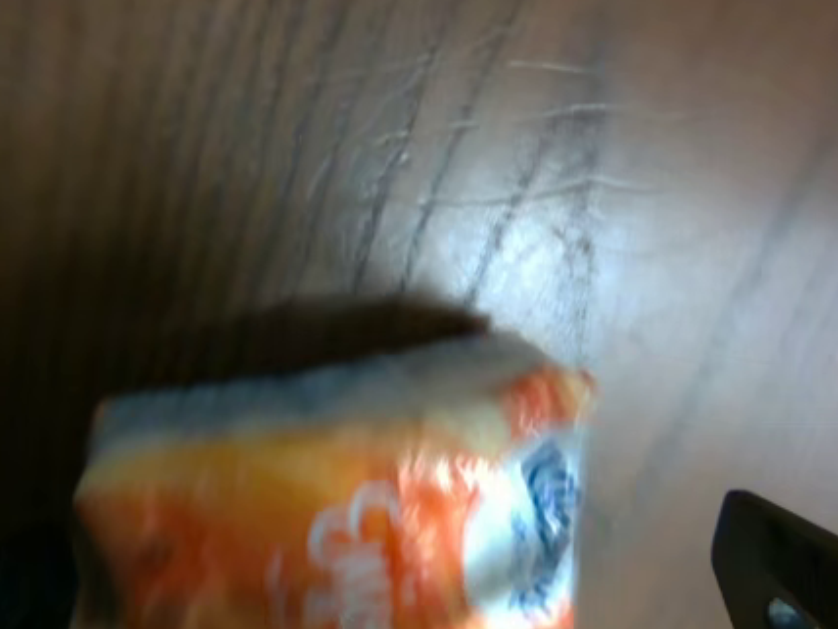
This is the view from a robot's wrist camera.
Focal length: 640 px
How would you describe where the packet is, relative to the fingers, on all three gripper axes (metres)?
left: 0.006 m, up: 0.017 m, back: 0.008 m

